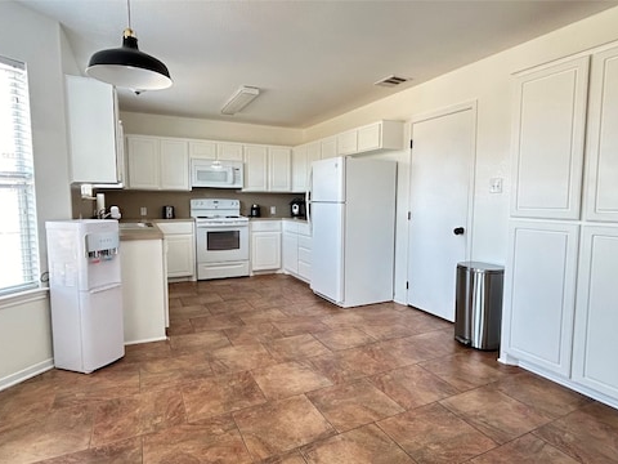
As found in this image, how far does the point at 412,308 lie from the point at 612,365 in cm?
223

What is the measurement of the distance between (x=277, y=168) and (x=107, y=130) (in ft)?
11.8

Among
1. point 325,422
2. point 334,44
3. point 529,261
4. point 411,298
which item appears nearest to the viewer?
point 325,422

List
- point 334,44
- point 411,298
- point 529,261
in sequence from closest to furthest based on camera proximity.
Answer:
point 529,261 < point 334,44 < point 411,298

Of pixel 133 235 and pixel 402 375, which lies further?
pixel 133 235

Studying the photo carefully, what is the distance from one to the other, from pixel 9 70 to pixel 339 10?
224 centimetres

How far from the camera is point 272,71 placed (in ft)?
12.5

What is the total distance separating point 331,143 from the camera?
5.33 meters

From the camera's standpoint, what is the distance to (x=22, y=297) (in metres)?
2.68

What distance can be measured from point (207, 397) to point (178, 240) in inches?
144

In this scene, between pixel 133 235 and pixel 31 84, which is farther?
pixel 133 235

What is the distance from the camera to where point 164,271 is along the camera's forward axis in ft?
11.3

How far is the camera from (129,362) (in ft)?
9.74

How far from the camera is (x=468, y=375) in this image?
2.64 metres

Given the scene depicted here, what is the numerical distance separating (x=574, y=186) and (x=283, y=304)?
321 cm

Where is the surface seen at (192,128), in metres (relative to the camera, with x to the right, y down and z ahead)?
(-1.87, -1.68, 6.21)

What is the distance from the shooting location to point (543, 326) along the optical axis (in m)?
2.51

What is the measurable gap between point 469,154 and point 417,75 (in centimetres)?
100

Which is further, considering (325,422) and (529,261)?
(529,261)

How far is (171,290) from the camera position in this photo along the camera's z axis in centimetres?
528

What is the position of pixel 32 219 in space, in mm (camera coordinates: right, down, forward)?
(-1935, -86, 2775)

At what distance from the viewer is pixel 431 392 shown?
2.42m

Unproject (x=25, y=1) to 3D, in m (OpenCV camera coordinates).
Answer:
(-1.85, -1.51, 2.59)
